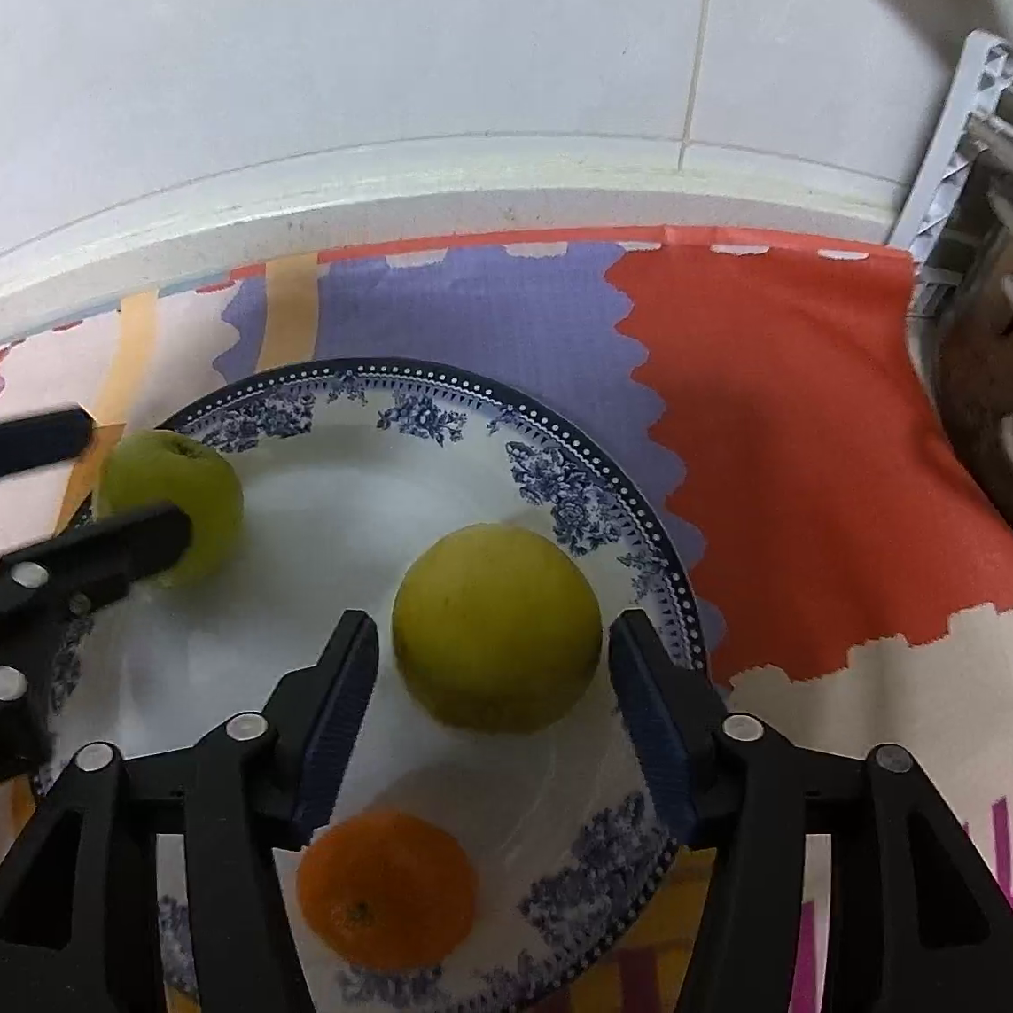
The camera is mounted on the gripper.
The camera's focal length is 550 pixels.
How wide is the small yellow fruit at (x=497, y=632), so I know how far to open the claw in cm? Digits only.
4.2
How far does the camera sit from the small yellow fruit at (x=497, y=632) in cm? Digits only.
9.6
